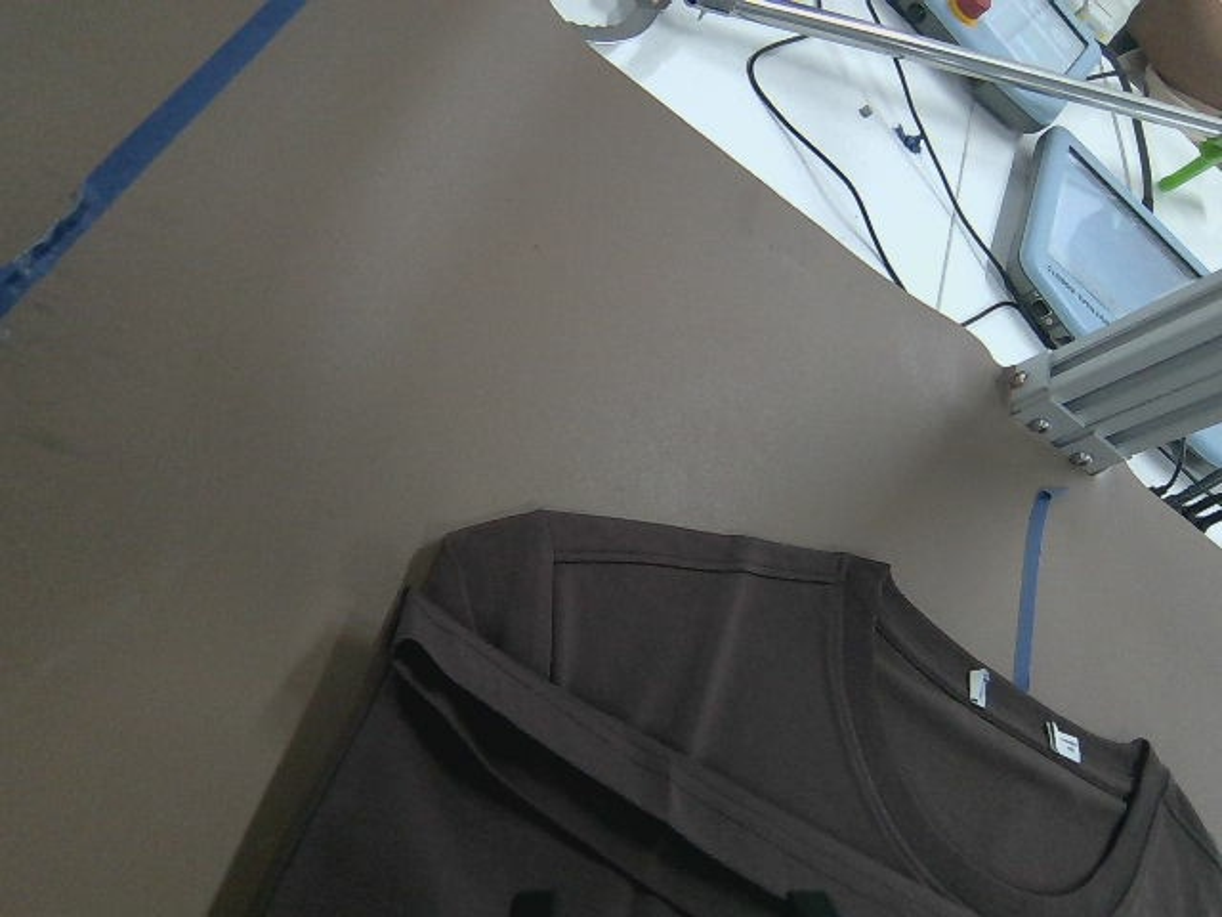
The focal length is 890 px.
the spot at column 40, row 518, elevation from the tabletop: 0.000m.
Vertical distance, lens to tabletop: 0.261m.
